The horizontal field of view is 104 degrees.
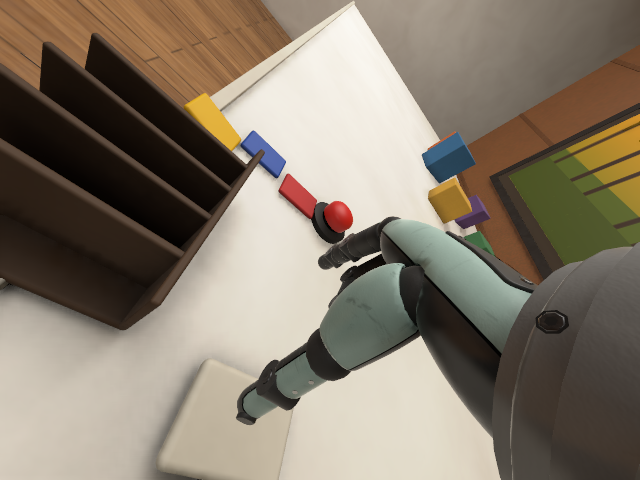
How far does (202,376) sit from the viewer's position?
0.194 meters

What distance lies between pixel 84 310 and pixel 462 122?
443.9 cm

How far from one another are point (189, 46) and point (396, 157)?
5.885ft

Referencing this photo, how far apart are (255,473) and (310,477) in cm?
8.2

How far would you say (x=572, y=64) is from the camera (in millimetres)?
2973

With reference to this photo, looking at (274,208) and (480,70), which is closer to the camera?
(274,208)

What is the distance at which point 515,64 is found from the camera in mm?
3062

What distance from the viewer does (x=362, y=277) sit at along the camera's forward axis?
0.084 meters

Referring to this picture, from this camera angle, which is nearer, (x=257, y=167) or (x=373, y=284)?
(x=373, y=284)

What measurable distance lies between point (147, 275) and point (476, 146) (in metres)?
2.926

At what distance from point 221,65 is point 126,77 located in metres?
2.242

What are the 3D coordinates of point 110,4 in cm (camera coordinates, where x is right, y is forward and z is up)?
(-119.4, 143.5, 134.2)

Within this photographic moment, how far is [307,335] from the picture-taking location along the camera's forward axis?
0.310m

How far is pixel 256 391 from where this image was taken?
0.330 ft

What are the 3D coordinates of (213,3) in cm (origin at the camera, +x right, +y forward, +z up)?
(-94.8, 224.2, 210.6)

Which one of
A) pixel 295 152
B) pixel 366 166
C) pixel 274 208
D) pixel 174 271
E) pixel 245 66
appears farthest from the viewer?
pixel 245 66

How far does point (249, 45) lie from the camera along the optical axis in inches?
94.78

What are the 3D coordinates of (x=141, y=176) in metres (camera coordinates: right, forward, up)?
(-0.117, 0.165, 0.042)

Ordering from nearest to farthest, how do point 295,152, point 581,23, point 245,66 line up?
point 295,152
point 245,66
point 581,23

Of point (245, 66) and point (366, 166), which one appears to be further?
point (245, 66)

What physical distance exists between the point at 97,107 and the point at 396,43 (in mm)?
3919

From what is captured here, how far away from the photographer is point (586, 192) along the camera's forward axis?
1460 millimetres

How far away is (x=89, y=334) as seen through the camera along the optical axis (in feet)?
0.568
